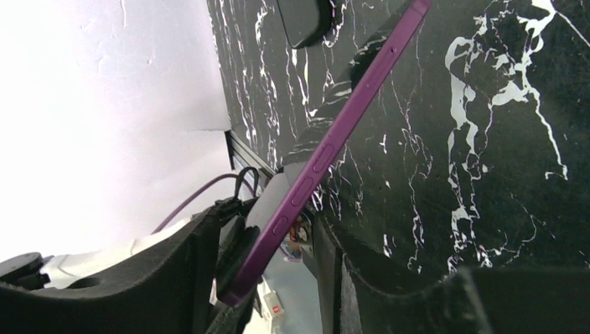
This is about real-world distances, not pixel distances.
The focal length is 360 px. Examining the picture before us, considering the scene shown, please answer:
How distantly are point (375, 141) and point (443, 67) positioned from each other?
96mm

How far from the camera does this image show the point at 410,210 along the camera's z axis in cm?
28.3

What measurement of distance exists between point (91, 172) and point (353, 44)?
0.610 meters

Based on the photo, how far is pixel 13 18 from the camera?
0.570 m

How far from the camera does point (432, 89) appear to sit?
9.03 inches

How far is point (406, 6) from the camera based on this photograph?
0.143 m

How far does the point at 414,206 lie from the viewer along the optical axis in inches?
10.91

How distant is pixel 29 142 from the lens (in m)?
0.633

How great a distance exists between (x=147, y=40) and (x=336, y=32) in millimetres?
485

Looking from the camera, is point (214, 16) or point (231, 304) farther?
point (214, 16)

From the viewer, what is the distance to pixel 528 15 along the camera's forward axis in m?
0.166

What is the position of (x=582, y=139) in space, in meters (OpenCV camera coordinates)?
(0.124, -0.012, 0.159)

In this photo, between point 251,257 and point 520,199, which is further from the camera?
point 520,199

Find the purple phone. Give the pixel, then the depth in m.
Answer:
(347, 113), 0.132 m

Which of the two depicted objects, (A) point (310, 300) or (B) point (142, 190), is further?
(B) point (142, 190)

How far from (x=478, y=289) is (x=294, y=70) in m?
0.386

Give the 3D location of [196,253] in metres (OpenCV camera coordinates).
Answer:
(-0.031, 0.027, 0.112)

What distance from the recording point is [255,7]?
0.456 meters
